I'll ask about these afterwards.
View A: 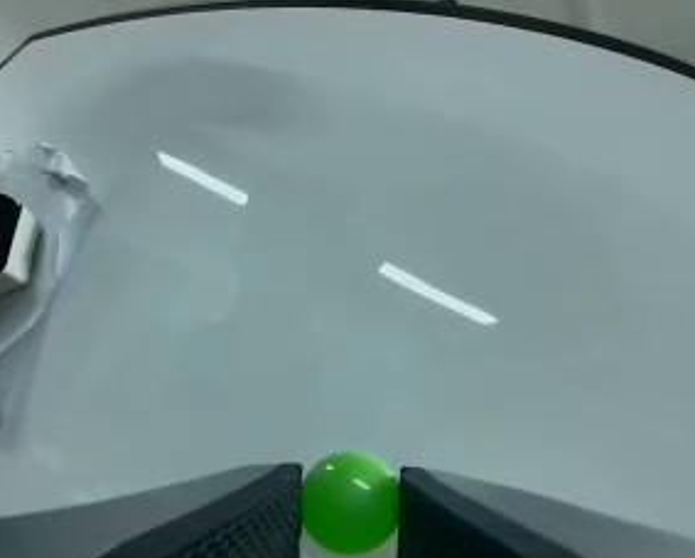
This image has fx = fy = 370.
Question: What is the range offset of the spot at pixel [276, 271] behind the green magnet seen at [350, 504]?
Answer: I'd say 7.1 cm.

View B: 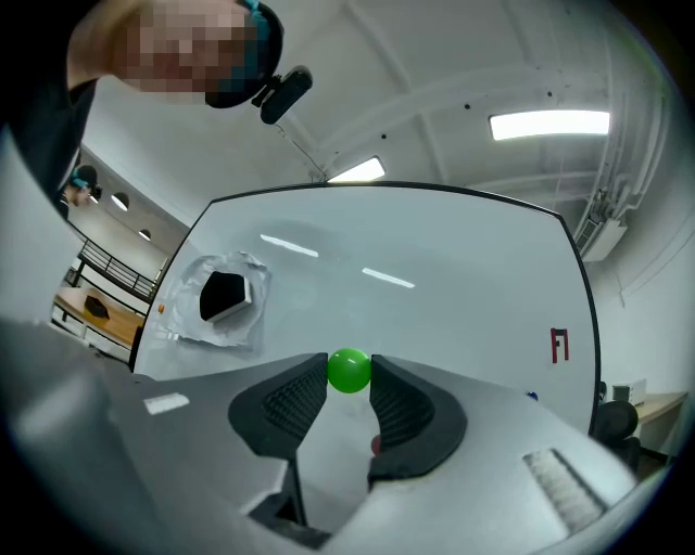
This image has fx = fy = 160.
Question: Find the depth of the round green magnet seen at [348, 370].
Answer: Estimated at 9.8 cm.

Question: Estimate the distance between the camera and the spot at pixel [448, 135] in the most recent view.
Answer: Its depth is about 143.3 cm.

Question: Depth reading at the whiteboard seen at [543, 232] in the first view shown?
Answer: It's roughly 16.4 cm from the lens.

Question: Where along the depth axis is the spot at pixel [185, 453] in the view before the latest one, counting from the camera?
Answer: I'd say 13.5 cm.

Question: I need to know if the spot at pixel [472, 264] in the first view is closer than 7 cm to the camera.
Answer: Nope

